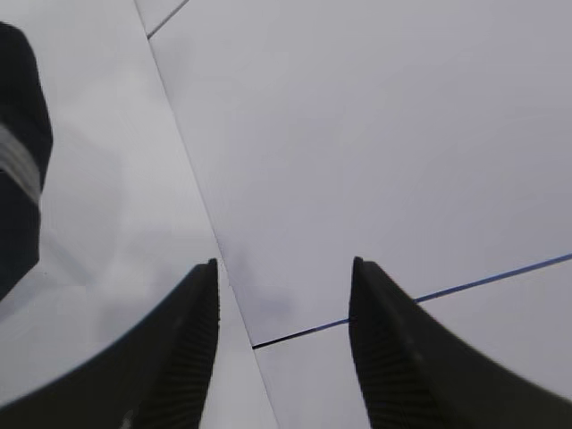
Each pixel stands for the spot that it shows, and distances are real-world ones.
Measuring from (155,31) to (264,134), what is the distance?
0.216 meters

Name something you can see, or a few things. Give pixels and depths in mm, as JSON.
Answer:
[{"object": "white panelled wall", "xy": [357, 134], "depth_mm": 388}]

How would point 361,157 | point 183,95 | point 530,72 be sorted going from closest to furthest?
point 530,72, point 361,157, point 183,95

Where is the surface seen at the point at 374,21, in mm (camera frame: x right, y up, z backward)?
(74, 151, -377)

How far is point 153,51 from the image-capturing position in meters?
0.541

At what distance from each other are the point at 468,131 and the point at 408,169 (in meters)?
0.053

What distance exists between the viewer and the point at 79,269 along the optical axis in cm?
36.2

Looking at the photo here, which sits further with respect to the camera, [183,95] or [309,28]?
[183,95]

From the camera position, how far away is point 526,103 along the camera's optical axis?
12.36 inches

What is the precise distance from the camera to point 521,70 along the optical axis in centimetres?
31.6

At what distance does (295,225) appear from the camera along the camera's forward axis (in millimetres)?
432

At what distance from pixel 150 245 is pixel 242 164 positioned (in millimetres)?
125

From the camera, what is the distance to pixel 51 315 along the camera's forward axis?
330 millimetres

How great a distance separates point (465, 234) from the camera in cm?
33.8

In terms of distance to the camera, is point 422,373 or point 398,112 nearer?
point 422,373

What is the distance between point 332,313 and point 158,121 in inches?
11.26

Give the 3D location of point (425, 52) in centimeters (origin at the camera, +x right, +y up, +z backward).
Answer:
(11.0, 11.7, -35.3)

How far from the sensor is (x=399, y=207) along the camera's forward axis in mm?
368
